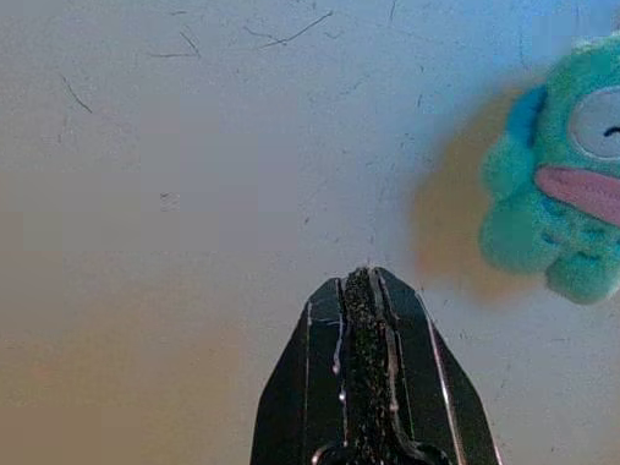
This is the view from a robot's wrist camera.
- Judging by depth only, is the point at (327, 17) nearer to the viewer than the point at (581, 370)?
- yes
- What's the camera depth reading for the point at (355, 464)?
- about 65 millimetres
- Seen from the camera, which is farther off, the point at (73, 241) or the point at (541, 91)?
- the point at (73, 241)
